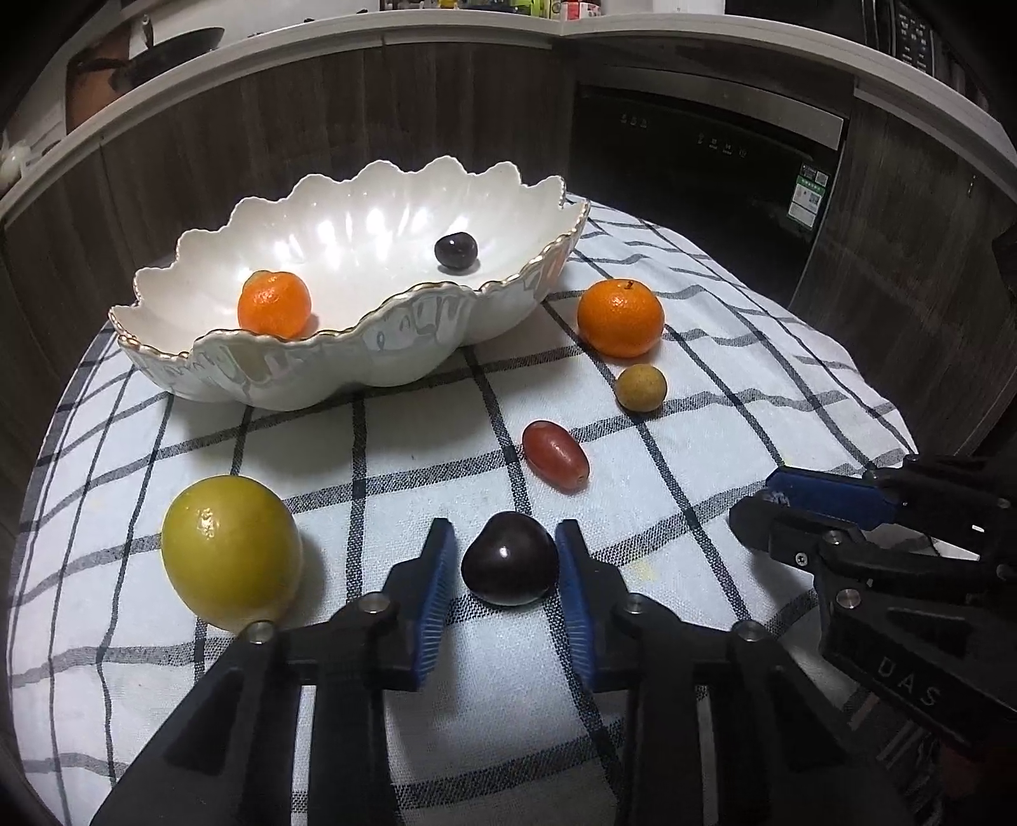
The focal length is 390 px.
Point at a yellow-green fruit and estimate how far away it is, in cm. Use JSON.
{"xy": [641, 388], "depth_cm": 15.8}
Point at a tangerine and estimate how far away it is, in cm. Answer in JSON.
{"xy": [620, 314], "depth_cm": 17.5}
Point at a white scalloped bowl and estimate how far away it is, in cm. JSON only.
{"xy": [393, 314], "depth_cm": 10.4}
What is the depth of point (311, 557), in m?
0.120
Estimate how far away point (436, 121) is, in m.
0.589
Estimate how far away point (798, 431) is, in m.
0.159
